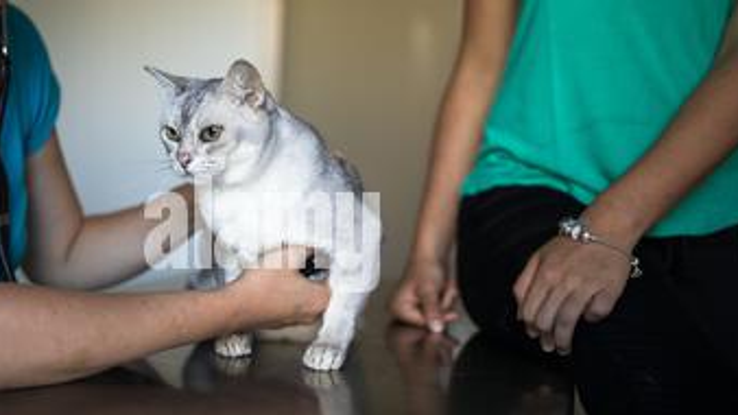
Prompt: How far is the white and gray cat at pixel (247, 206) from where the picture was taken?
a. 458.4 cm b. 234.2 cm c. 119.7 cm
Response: c. 119.7 cm

